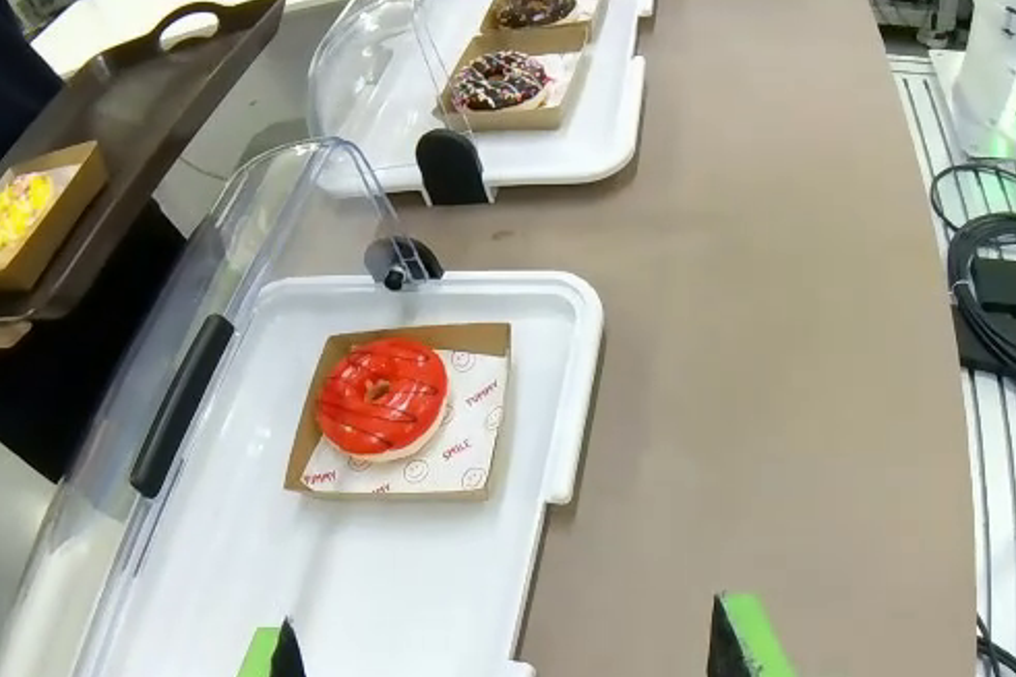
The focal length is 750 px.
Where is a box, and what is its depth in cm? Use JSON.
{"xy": [476, 413], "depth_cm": 50.3}
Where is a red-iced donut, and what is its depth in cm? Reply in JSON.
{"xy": [385, 396], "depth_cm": 49.8}
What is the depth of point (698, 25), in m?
0.726
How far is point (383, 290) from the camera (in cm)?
57.6
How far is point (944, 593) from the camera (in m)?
0.370
